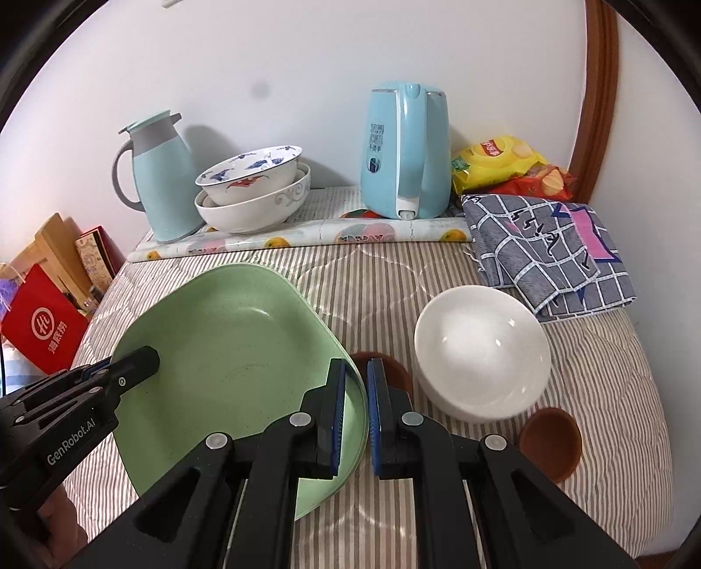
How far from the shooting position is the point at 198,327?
15.1 centimetres

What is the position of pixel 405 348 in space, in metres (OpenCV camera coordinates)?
(0.049, 0.049, 0.261)

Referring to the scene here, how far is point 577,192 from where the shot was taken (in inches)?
17.24

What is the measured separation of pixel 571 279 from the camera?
27.3 cm

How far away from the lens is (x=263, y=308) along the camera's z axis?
0.517 feet

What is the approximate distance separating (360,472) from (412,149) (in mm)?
321

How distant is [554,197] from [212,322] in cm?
45.4

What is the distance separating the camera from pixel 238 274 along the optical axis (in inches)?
5.98

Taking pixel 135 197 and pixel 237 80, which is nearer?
pixel 237 80

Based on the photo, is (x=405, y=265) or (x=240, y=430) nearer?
(x=240, y=430)

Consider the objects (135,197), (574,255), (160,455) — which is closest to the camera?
(160,455)

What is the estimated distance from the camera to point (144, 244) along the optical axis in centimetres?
41.0

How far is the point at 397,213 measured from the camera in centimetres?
37.3

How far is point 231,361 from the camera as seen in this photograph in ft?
0.48

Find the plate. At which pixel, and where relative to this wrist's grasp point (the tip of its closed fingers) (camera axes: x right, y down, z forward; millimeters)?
(228,350), offset (-79, -5, 20)

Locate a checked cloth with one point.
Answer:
(547, 244)

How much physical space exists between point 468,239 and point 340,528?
37.1 cm

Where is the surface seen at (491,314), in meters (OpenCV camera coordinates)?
(0.127, 0.014, 0.231)

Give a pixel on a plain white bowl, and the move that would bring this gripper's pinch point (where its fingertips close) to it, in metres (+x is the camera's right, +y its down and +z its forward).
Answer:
(482,345), offset (0.118, 0.008, 0.105)

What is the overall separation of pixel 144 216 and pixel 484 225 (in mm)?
742
